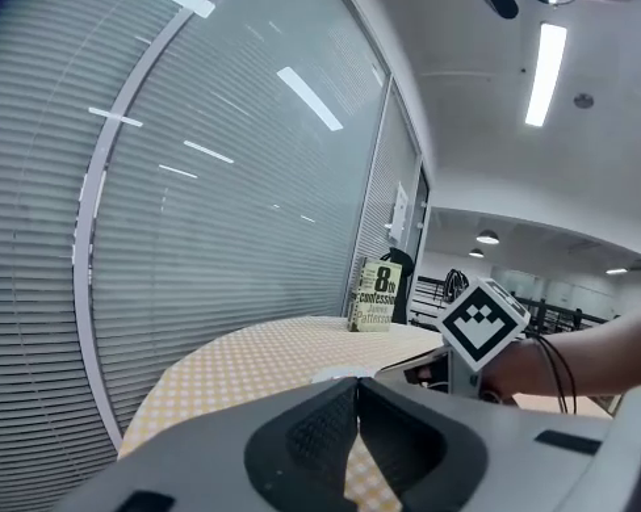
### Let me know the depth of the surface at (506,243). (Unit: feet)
11.0

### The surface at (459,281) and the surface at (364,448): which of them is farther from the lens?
surface at (459,281)

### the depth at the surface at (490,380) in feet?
0.4

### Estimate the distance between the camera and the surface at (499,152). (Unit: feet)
7.3

